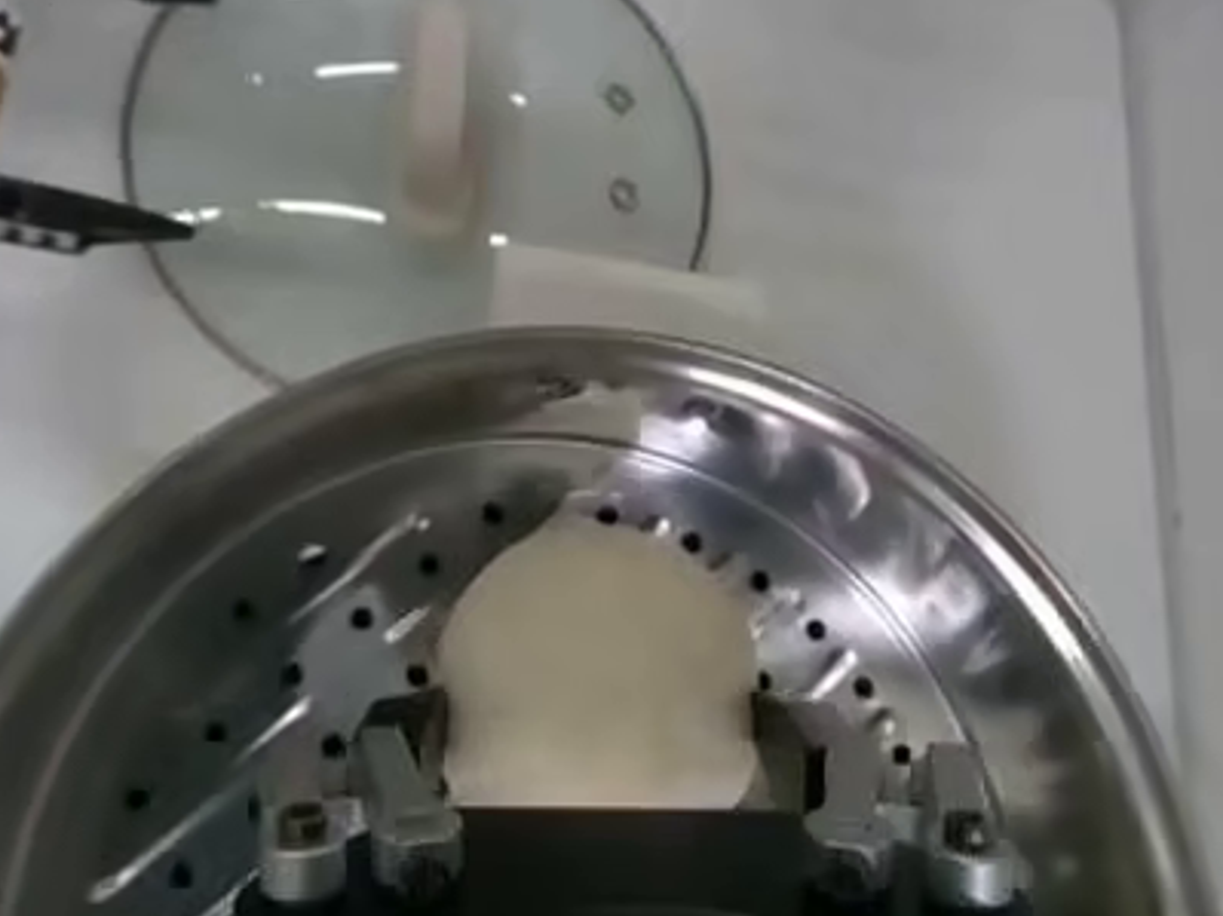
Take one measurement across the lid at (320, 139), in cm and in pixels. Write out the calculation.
Actual span ~ 27.6 cm
Opposite edges: (129, 194), (662, 43)
Span in pixels = sqrt((662 - 129)**2 + (194 - 43)**2) = 554 px
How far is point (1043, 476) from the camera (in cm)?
50.3
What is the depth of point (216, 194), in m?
0.464
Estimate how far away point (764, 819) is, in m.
0.162
